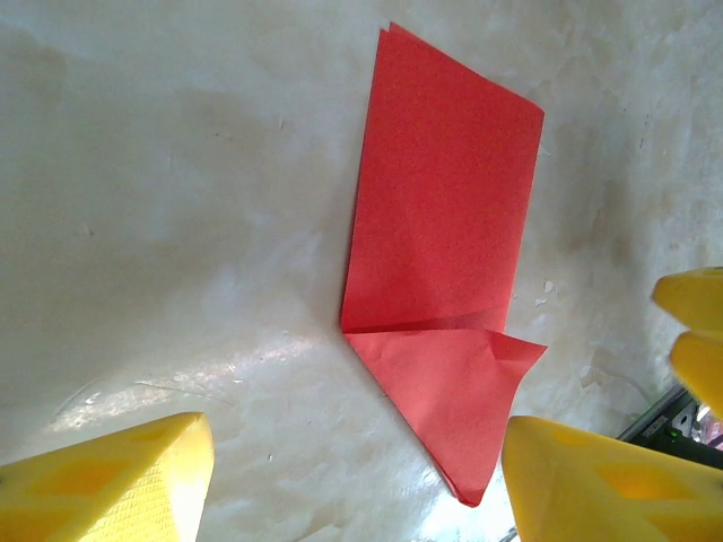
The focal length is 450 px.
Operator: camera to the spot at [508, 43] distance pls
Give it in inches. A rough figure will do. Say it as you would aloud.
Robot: seven inches
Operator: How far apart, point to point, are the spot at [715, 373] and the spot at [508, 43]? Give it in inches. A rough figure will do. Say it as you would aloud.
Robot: six inches
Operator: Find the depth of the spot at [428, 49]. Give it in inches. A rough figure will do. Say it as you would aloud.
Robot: six inches
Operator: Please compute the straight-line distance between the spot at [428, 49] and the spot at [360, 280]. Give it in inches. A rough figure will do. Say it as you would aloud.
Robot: three inches
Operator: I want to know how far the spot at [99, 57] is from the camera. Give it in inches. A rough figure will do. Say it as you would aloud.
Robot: four inches
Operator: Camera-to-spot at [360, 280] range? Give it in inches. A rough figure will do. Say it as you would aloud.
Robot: six inches
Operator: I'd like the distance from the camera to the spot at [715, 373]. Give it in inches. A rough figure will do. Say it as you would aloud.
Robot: six inches
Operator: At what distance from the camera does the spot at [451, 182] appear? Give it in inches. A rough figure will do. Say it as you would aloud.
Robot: seven inches
